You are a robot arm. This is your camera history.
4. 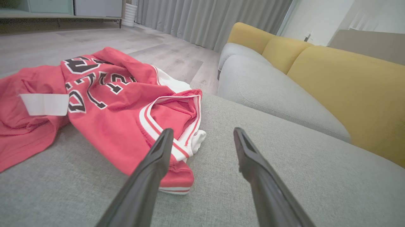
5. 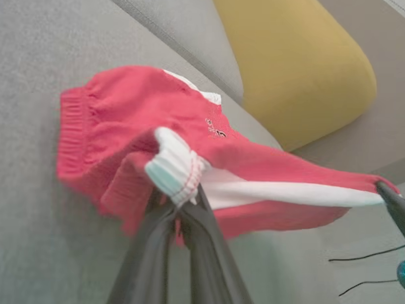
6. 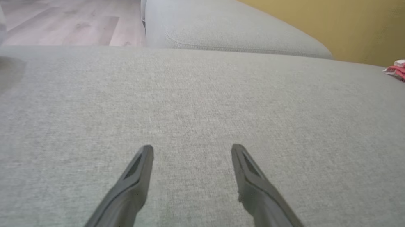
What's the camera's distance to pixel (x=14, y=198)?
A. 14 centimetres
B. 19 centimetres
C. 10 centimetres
C.
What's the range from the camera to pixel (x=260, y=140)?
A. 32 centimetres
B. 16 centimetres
B.
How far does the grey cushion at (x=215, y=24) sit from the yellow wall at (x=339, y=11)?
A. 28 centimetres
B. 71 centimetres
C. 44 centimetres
C.
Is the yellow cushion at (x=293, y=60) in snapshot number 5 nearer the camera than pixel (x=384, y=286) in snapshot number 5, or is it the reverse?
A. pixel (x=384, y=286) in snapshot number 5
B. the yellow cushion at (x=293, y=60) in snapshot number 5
B.
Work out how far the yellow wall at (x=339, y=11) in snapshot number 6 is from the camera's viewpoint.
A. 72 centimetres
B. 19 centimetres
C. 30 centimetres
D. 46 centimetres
A.
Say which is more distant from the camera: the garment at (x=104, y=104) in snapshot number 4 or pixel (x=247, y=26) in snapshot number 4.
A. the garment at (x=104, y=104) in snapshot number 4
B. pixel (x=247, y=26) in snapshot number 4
B.
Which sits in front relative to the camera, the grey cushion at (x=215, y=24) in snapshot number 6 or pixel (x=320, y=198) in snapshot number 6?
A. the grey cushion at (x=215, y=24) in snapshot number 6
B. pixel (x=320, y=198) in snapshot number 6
B.
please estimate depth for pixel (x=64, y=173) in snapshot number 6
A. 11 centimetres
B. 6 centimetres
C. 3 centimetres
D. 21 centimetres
A.
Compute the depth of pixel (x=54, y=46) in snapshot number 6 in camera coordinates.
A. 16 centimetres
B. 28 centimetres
B.
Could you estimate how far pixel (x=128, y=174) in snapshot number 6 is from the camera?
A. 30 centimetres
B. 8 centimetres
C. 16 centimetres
B.
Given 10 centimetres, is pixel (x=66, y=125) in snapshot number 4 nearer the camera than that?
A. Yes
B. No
B.
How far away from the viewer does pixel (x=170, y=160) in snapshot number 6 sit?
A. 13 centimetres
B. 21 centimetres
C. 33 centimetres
A.
